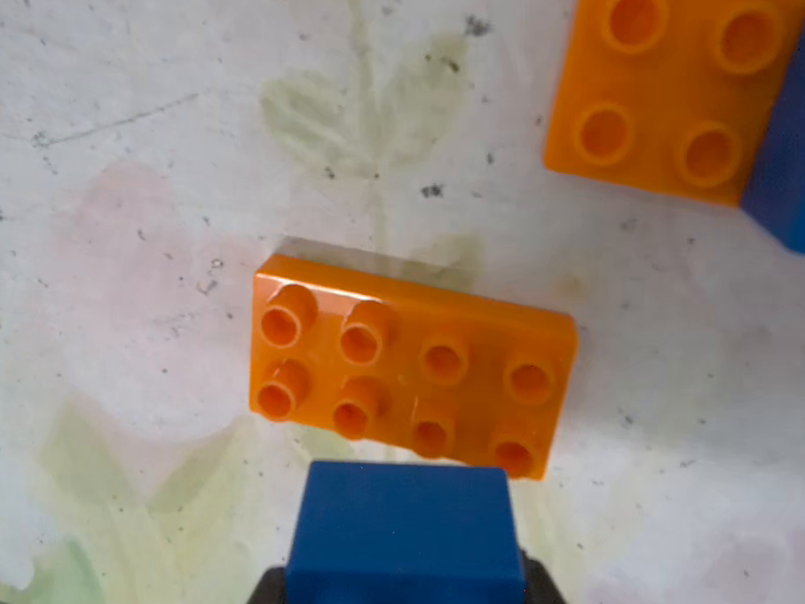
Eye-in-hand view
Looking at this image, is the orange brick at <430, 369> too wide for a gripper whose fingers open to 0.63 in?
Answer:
Yes
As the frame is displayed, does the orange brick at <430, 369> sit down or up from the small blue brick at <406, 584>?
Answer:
Up
